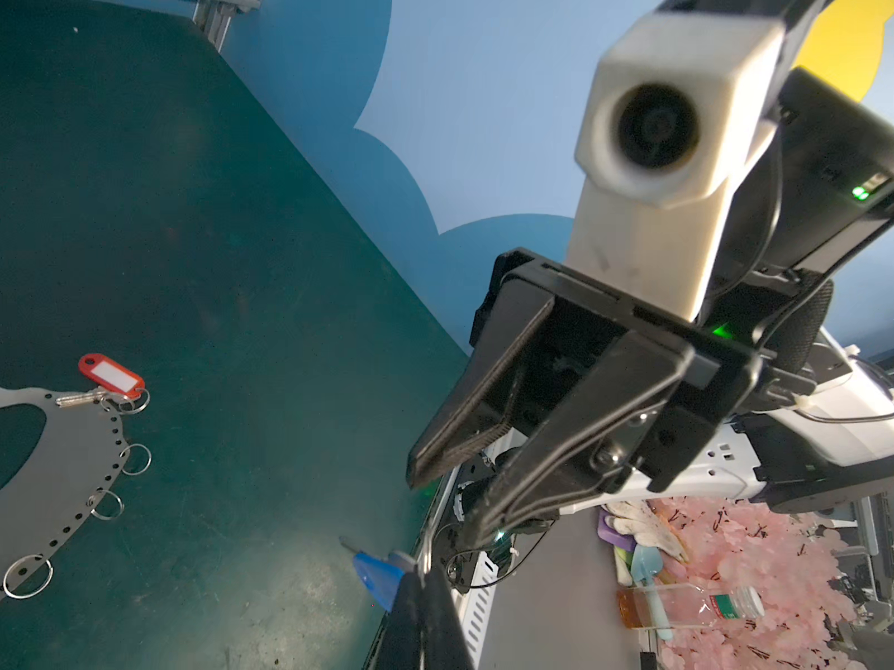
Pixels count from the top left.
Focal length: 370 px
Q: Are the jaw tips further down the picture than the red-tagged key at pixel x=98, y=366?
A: yes
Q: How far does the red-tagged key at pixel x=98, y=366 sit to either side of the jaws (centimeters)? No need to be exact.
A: left by 26
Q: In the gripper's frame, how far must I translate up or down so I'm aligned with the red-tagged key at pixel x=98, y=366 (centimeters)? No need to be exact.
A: down by 5
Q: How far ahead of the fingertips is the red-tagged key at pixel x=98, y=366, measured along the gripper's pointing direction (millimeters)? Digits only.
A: 223
